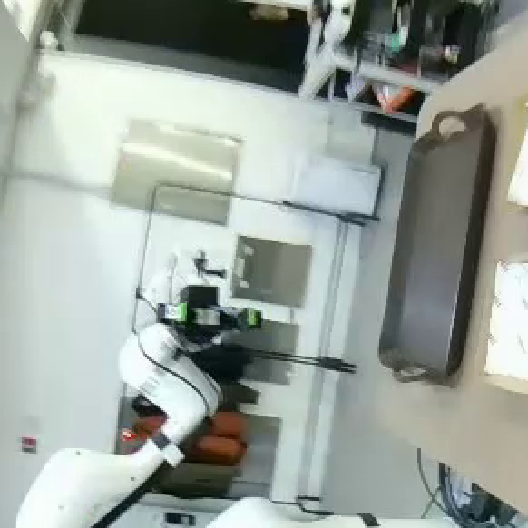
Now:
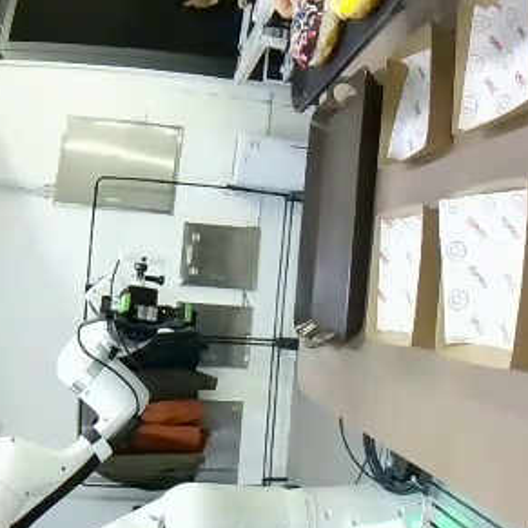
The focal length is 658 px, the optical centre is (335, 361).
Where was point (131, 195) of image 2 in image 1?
[186, 203]
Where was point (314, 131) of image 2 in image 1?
[412, 161]
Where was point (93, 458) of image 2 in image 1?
[163, 466]
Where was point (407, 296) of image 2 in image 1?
[519, 341]
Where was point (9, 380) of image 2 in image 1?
[50, 376]
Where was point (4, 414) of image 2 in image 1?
[45, 411]
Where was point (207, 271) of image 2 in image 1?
[256, 285]
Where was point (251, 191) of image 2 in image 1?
[307, 209]
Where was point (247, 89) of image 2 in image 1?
[310, 107]
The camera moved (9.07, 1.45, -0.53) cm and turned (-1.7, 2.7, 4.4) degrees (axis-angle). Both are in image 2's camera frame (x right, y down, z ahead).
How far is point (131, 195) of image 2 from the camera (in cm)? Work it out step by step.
Same point in image 1: (186, 203)
Lens distortion: too large to triangulate
Depth ~ 415.0 cm
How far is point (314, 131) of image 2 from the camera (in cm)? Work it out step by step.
Same point in image 1: (412, 161)
Lens distortion: too large to triangulate
Depth ~ 109.5 cm
